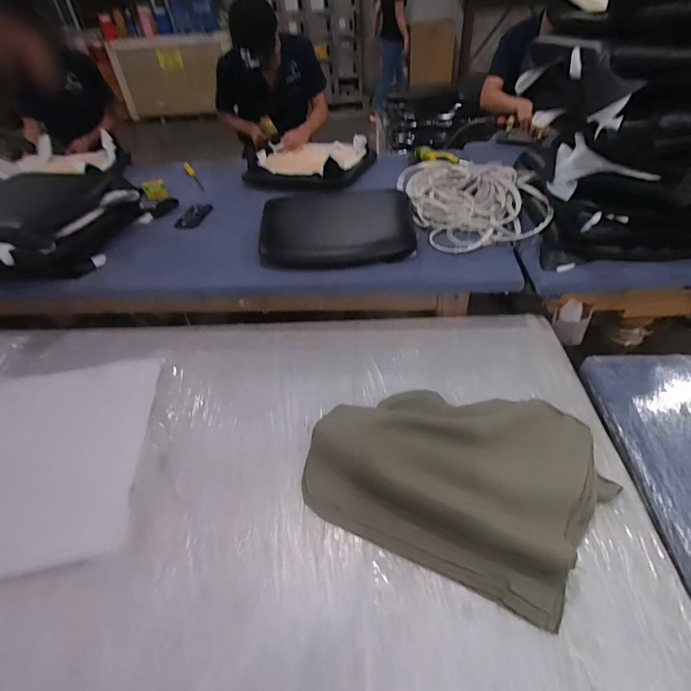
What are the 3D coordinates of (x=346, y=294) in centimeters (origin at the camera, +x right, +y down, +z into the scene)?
(0.2, -14.8, 119.8)

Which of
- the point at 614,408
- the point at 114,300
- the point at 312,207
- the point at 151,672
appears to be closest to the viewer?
the point at 151,672

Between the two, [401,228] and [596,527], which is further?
[401,228]

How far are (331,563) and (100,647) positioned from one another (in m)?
0.370

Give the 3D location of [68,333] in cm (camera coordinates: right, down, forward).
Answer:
(-84.6, -3.7, 125.8)

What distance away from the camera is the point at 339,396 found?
0.973m

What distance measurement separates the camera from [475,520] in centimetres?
70.5

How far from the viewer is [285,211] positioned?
4.353 ft

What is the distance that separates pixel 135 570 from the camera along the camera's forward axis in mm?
712

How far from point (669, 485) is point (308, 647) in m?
0.682

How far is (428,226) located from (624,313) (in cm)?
58.4

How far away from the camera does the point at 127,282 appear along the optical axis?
1175 millimetres

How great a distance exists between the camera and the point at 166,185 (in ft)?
5.109

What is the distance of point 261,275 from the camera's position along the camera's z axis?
1198mm

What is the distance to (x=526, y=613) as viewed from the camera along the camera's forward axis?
0.614m

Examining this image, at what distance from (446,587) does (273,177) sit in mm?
1409

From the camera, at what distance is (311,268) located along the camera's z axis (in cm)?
118.9

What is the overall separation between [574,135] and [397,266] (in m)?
0.533

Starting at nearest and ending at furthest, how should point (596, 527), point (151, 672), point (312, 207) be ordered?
point (151, 672) → point (596, 527) → point (312, 207)

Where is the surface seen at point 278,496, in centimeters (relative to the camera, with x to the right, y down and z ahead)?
(-12.8, 29.2, 79.3)

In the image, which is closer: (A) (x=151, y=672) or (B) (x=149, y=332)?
(A) (x=151, y=672)

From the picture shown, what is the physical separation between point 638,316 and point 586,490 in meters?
0.635
